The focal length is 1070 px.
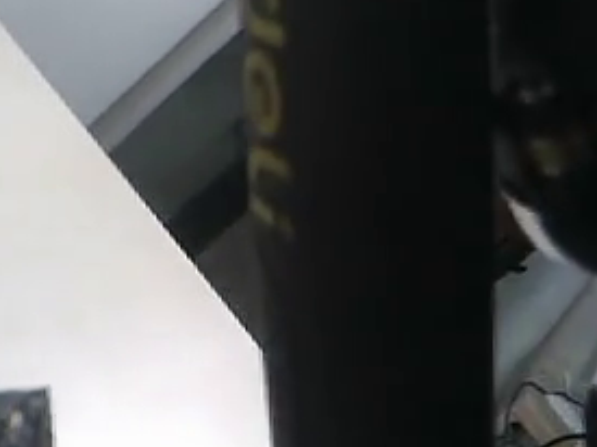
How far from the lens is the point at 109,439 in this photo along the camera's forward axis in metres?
0.54

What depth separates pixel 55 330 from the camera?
572 mm

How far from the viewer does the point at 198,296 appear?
775 millimetres

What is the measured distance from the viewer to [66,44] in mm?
1147

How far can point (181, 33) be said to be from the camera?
1335mm

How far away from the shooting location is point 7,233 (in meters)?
0.61

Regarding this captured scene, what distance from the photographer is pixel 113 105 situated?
1.42 metres

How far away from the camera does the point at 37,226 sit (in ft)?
2.10

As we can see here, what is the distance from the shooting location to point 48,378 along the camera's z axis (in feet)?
1.76
